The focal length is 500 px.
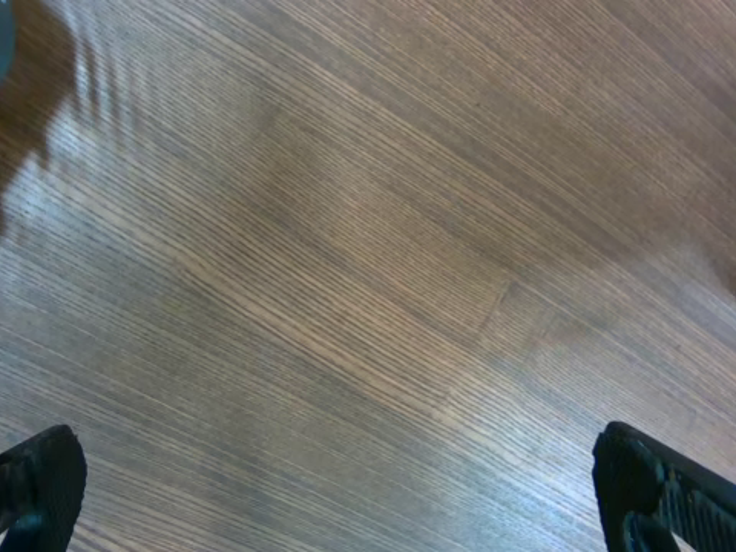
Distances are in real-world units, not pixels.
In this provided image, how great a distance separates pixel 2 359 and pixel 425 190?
0.228m

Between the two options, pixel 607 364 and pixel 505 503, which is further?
pixel 607 364

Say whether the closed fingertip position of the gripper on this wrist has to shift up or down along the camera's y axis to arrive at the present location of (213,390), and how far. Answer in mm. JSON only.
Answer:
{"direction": "down", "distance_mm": 23}

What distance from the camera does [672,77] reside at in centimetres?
34.1

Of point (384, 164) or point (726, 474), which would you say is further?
point (726, 474)

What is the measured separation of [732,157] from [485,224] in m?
0.201

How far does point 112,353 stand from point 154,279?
1.58 inches

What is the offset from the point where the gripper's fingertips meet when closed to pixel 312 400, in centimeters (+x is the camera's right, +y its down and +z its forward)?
(-2.4, 3.2, 16.7)

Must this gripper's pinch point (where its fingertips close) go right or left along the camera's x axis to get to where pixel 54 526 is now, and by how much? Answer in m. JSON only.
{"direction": "left", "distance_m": 0.048}

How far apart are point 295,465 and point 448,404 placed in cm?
9.2

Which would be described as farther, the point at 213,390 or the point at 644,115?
the point at 644,115

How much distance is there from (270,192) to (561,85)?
0.195 m

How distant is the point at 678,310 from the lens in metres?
0.339

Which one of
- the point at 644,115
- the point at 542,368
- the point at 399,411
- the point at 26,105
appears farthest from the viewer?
the point at 644,115

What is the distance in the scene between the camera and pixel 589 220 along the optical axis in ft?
1.045

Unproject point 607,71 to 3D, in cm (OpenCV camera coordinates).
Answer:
(15.3, -13.1, 32.5)

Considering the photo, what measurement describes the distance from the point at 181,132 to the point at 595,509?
0.329 metres

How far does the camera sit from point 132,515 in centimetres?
23.3

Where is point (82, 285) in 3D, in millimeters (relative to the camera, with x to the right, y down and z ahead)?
(-136, 5, 228)

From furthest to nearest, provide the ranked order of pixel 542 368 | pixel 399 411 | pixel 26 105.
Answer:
1. pixel 542 368
2. pixel 399 411
3. pixel 26 105

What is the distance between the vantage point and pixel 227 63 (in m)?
0.251

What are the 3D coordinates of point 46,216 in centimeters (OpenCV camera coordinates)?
(-15.0, -2.8, 22.4)

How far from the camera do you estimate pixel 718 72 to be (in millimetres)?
353

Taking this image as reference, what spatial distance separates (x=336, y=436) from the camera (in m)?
0.266

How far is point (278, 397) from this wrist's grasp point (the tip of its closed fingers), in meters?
0.169

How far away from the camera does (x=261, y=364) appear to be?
9.98 inches

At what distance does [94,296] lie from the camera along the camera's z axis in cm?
23.0
